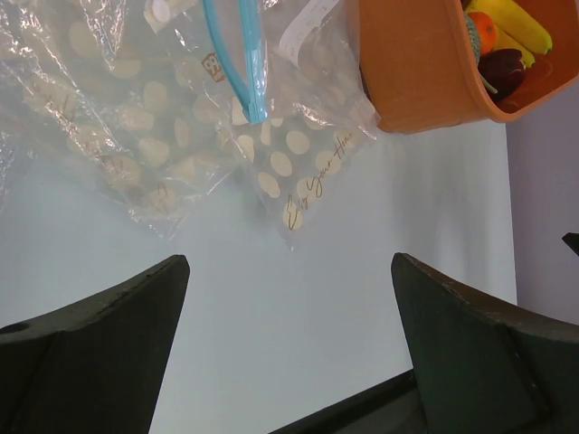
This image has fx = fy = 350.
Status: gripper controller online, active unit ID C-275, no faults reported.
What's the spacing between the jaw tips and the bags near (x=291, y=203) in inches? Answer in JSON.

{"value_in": 10.0}

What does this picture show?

It shows a gripper's view of a light table with dotted clear plastic bags and an orange-brown container of colorful produce-like items.

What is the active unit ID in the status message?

C-275

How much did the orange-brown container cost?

Can't tell from the photo.

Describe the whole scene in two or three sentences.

Clear plastic bags with pale dots lie on a light tabletop, with a light blue strip on top of them. An orange-brown container in the upper right holds yellow, orange and dark purple items that look like fruit or vegetables. Two dark gripper fingers reach in from the bottom of the view.

